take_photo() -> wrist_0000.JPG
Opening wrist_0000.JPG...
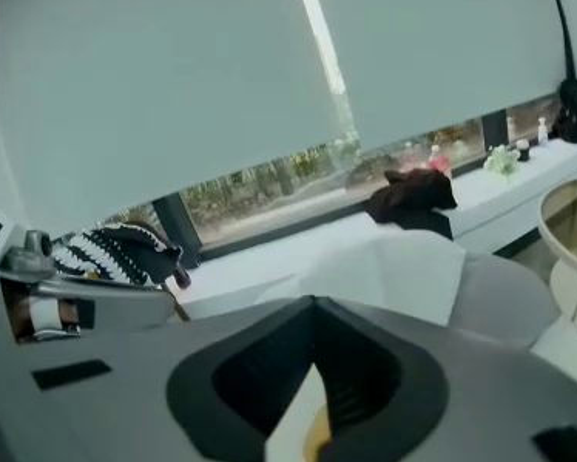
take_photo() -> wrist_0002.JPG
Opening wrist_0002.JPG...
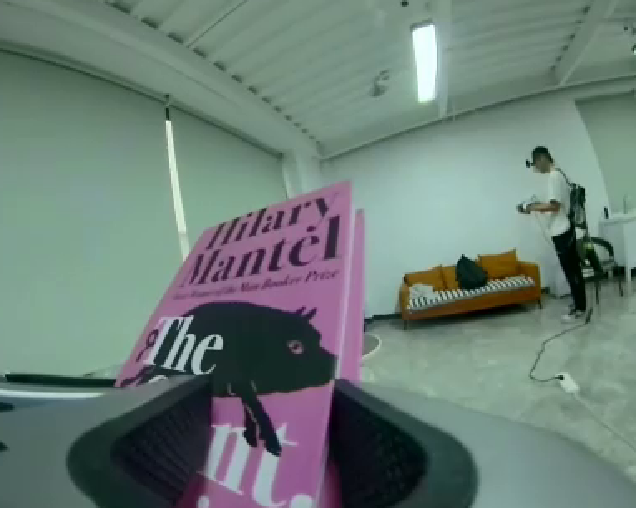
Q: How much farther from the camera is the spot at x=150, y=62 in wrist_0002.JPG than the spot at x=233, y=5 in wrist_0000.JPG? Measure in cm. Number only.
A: 63.7
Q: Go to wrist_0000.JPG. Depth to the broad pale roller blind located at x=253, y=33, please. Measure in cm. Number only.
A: 63.6
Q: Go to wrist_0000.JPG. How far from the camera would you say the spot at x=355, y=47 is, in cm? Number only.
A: 64.8
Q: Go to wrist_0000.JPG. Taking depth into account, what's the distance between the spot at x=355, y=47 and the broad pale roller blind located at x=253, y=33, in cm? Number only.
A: 37.8
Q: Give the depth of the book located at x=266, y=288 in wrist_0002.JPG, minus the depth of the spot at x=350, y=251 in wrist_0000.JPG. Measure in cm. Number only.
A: -55.1
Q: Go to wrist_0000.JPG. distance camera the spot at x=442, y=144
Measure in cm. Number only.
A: 93.1
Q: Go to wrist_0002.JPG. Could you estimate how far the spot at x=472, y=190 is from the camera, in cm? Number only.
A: 322.5
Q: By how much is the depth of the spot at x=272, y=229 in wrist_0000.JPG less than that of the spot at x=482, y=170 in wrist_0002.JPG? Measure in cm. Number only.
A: 207.9
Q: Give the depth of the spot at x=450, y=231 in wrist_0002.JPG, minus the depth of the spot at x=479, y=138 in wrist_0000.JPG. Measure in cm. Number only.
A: 242.2
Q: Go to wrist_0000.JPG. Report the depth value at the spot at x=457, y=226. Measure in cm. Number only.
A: 74.9
